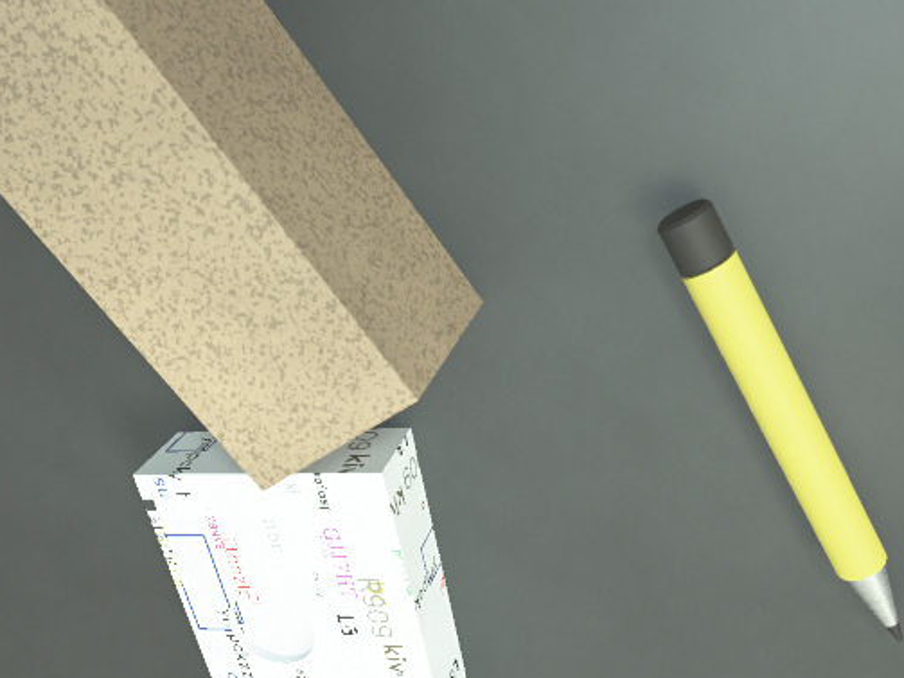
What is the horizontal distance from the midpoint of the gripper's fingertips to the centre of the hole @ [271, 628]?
13.3 cm
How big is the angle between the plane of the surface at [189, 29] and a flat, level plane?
90°
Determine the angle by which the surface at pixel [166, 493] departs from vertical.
90°
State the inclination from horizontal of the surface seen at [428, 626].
89°
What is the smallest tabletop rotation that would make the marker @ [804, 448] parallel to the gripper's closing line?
59°
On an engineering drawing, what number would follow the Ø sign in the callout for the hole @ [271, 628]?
2.9 cm
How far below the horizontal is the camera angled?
61°
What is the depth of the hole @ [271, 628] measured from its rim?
0.4 cm
